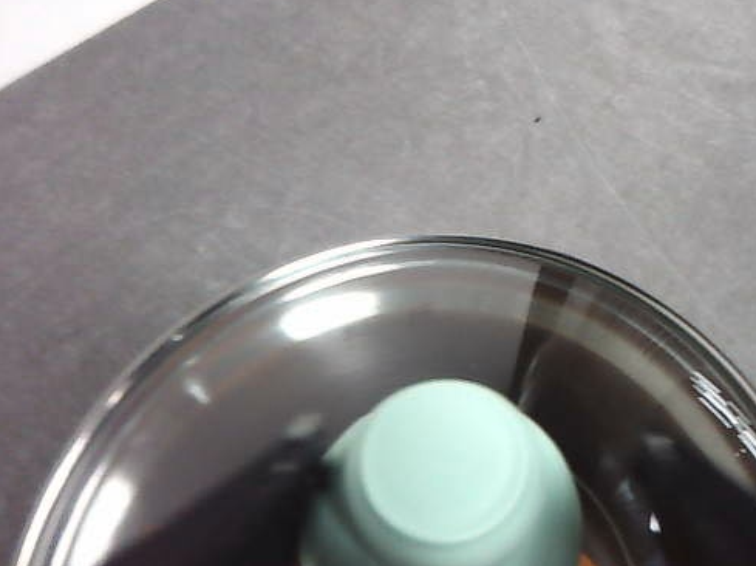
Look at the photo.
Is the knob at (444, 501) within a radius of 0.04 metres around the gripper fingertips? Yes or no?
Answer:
yes
